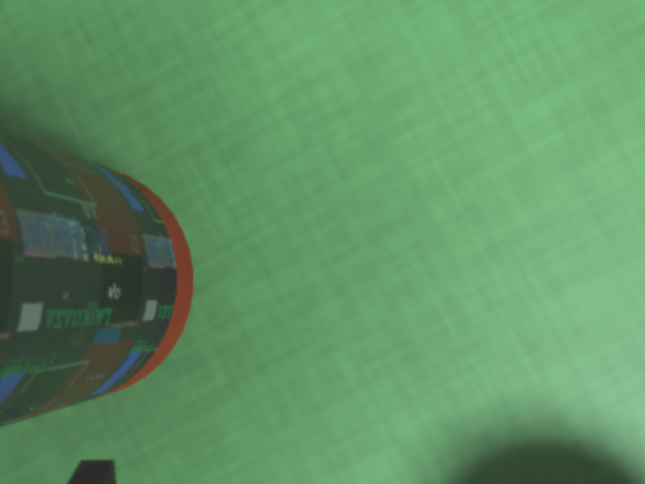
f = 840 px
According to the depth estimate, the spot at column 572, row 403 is 220 millimeters from the camera.
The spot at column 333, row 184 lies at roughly 233 millimeters from the camera.
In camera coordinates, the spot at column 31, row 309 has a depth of 147 millimeters.
